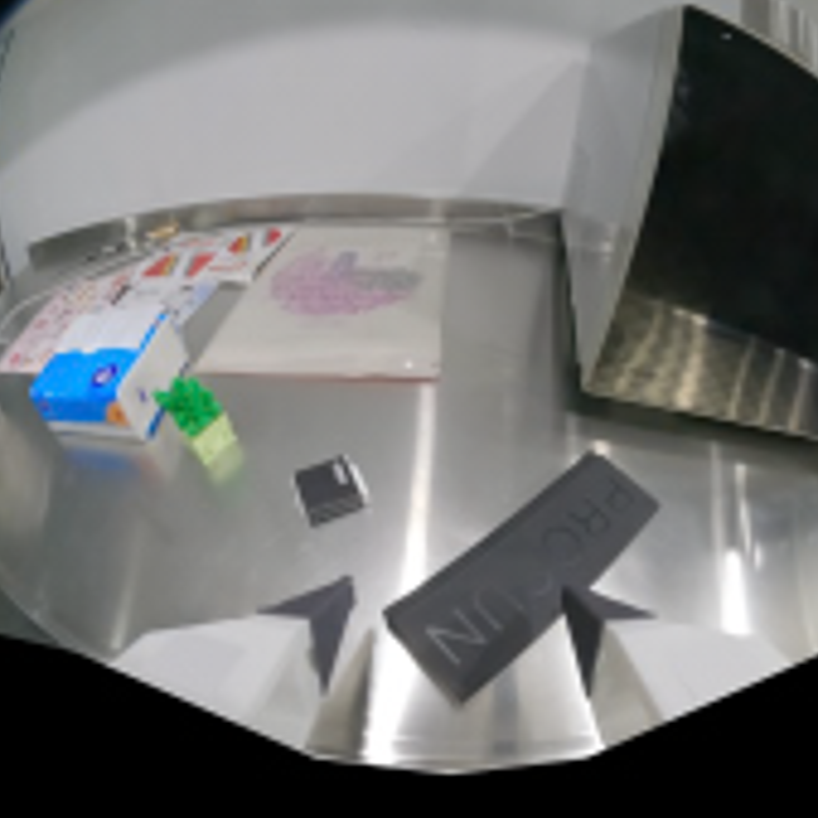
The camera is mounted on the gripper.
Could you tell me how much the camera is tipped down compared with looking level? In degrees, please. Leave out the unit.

47

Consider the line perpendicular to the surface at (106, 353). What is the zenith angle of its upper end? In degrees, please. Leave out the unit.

1

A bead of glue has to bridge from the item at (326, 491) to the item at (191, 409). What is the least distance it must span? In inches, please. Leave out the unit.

2.6

